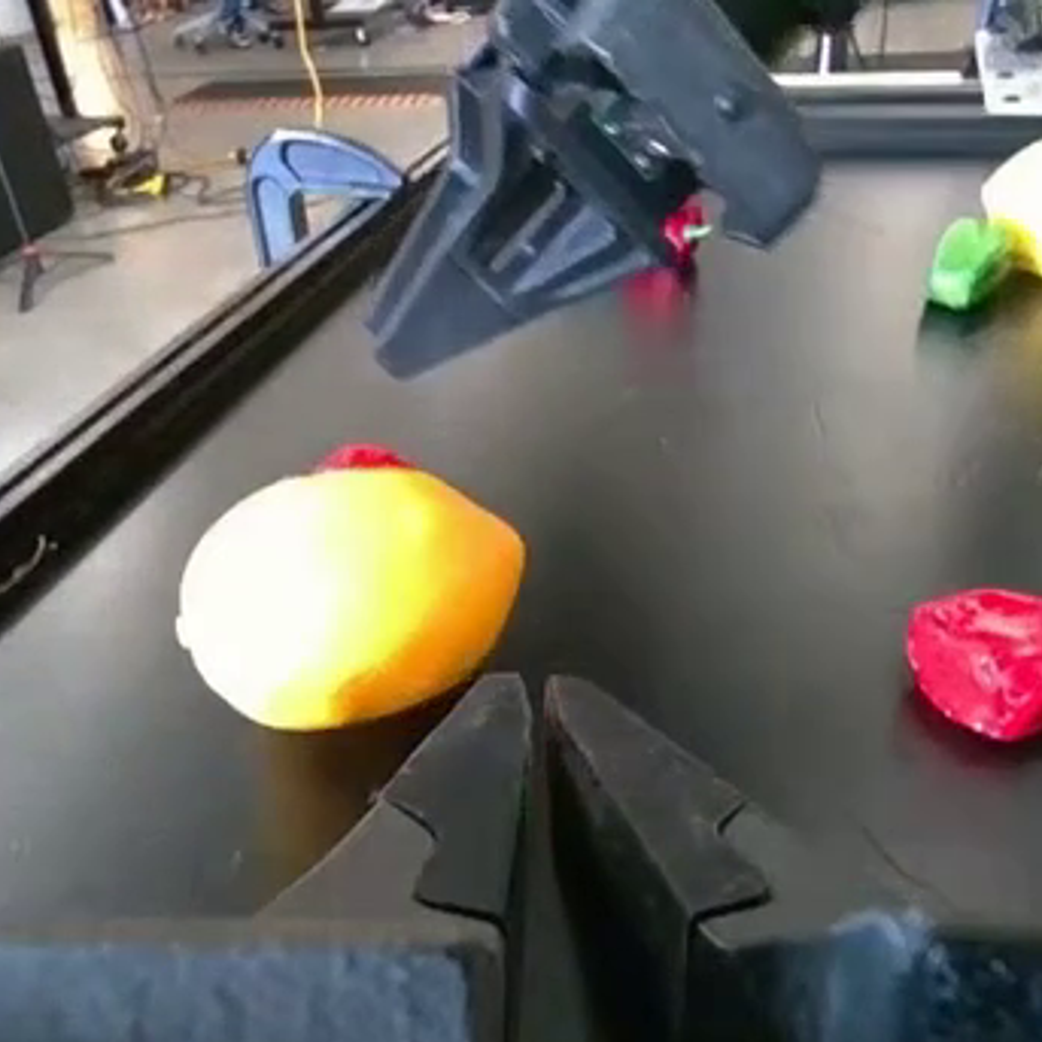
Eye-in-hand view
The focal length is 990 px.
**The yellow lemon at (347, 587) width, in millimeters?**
about 76 millimeters

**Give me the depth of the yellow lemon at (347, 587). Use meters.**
about 0.209 meters

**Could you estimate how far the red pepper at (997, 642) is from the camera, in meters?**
about 0.209 meters

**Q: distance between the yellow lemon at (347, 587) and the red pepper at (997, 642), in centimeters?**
about 13.9 centimeters

